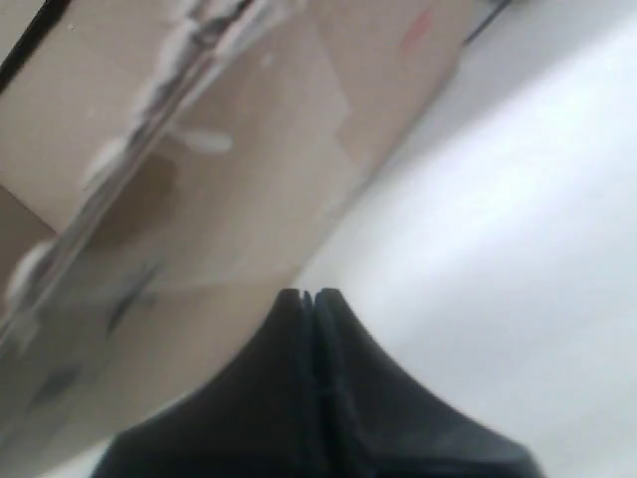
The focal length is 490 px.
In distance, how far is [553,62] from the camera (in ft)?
0.792

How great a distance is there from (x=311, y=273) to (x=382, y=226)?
0.149 feet

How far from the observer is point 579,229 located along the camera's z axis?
0.231 m

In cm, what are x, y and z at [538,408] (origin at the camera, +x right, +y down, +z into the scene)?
(10.2, 8.8, 22.7)

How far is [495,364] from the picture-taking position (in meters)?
0.234

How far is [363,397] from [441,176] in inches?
7.63

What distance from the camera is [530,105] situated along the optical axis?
0.795 feet

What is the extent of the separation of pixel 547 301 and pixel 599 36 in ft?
0.424

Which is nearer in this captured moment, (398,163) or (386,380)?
(386,380)

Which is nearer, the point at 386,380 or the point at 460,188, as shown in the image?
the point at 386,380

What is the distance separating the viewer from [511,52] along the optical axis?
0.247 m

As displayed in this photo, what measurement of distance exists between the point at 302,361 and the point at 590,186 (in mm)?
202

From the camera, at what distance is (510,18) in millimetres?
248

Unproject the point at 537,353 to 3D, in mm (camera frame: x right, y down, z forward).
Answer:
(103, 63, 230)

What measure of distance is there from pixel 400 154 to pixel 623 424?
15.9 centimetres

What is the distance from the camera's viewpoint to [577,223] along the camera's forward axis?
0.232m

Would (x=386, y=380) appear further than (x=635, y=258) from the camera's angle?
No

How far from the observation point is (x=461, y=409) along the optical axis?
23.5 cm

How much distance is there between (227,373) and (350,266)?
0.598 feet

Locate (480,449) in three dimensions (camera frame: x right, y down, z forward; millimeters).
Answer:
(19, 26, 56)

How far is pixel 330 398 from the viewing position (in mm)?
76
